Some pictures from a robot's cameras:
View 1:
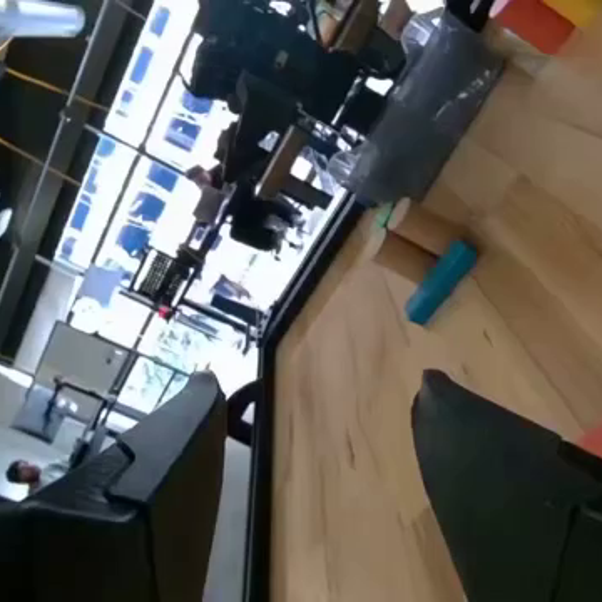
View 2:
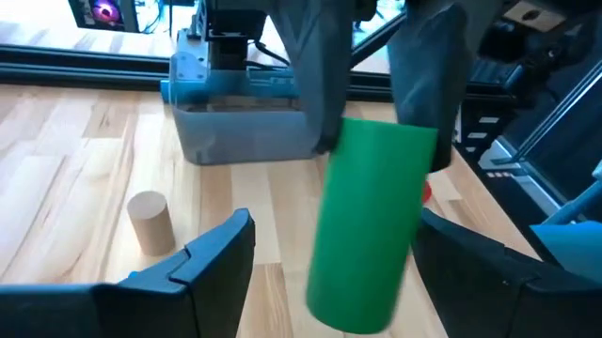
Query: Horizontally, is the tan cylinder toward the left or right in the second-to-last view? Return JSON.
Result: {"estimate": "right"}
